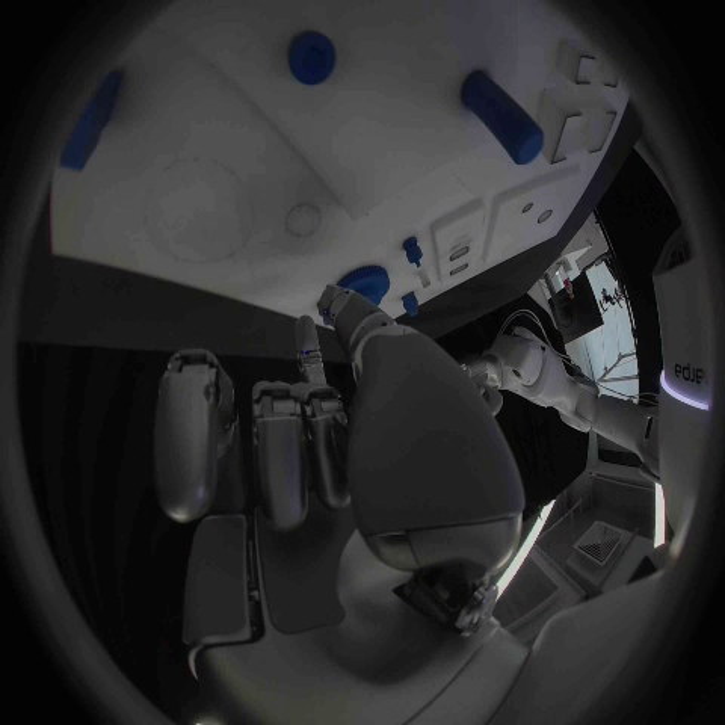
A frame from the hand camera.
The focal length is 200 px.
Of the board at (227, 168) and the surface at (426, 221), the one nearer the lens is the board at (227, 168).
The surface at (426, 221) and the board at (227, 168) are 14.4 cm apart.
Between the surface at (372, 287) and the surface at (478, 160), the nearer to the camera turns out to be the surface at (478, 160).
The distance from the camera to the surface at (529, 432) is 95.1 cm.
